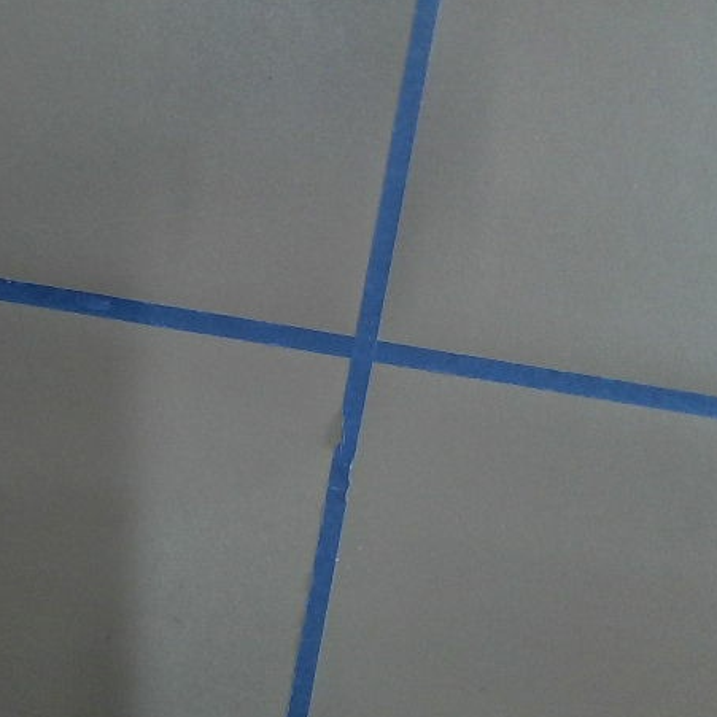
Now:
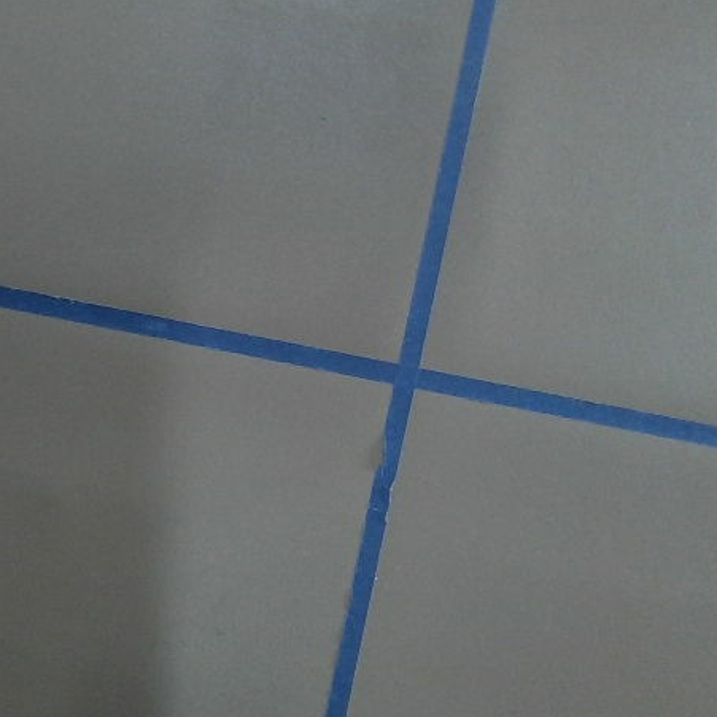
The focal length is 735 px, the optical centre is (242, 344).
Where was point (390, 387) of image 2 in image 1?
[347, 361]
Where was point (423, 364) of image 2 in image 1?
[381, 337]
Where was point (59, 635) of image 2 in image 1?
[11, 629]
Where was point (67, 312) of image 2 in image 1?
[4, 292]
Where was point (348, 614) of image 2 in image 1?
[311, 596]
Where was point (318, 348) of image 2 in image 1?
[271, 323]
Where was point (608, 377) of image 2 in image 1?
[573, 344]
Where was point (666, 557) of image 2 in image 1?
[636, 526]
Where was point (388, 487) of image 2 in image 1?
[348, 464]
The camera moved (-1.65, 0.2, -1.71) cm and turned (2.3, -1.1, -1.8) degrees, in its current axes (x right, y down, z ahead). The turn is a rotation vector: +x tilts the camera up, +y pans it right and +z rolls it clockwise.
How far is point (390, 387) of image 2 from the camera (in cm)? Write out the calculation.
Same point in image 1: (347, 361)
Lens distortion: small
Corrected for the turn = (347, 361) rotated by (-2.3, 1.1, 1.8) degrees = (361, 394)
Disparity in x = 361 - 390 = -29 px
Pixels from centre = 361 - 242 = 119 px
Depth = (focal length × move right - pixels from centre × move ahead) / disparity = (735 × (-1.65) - 119 × (-1.71)) / (-29) = (-1212.75 - (-203.49)) / (-29) = -1009.26 / (-29) = 34.8 cm
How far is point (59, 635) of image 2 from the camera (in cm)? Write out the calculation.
Same point in image 1: (11, 629)
Lens distortion: small
Corrected for the turn = (11, 629) rotated by (-2.3, 1.1, 1.8) degrees = (13, 654)
Disparity in x = 13 - 59 = -46 px
Pixels from centre = 13 - 242 = -229 px
Depth = (focal length × move right - pixels from centre × move ahead) / disparity = (735 × (-1.65) - (-229) × (-1.71)) / (-46) = (-1212.75 - 391.59) / (-46) = -1604.34 / (-46) = 34.9 cm
